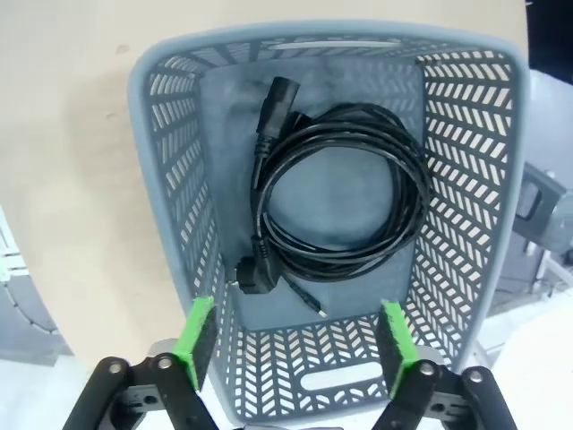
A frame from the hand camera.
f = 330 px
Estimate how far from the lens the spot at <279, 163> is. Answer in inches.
approx. 9.6 in
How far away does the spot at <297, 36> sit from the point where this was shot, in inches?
approx. 5.3 in
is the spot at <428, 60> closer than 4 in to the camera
nope
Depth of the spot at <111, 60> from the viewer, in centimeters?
approx. 22.0 cm
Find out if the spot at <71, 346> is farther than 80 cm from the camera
nope
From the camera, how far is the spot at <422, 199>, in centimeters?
approx. 27.6 cm
